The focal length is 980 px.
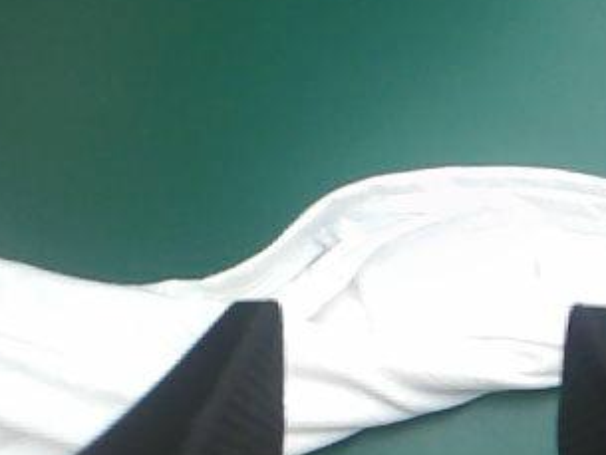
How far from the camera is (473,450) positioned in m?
0.382

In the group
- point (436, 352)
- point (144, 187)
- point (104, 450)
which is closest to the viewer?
point (104, 450)

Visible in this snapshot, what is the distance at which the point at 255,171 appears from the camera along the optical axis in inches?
17.40

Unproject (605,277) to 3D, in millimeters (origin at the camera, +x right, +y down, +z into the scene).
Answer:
(118, 20, 381)

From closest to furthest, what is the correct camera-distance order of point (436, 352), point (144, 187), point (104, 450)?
point (104, 450), point (436, 352), point (144, 187)

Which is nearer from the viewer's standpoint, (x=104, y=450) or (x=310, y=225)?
(x=104, y=450)

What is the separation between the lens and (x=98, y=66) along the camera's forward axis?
480 mm

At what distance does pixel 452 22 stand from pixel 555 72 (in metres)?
0.054

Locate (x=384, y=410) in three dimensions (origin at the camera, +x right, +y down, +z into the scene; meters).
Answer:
(0.032, 0.069, 0.385)

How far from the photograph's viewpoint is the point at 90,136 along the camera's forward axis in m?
0.469

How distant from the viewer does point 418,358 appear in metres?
0.381

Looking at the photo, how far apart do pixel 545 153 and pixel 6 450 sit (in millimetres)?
249

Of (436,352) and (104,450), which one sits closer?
(104,450)

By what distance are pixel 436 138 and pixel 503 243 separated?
60mm

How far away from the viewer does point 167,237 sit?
0.442 m

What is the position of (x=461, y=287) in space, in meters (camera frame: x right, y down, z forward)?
(0.063, 0.024, 0.389)

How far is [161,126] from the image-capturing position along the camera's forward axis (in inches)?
18.15

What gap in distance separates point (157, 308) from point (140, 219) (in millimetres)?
52

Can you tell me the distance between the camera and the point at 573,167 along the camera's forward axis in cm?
40.5

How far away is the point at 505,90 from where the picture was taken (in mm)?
424

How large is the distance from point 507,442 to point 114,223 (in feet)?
0.640

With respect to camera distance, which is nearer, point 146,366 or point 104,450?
point 104,450

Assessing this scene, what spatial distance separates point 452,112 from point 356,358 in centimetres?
11.7
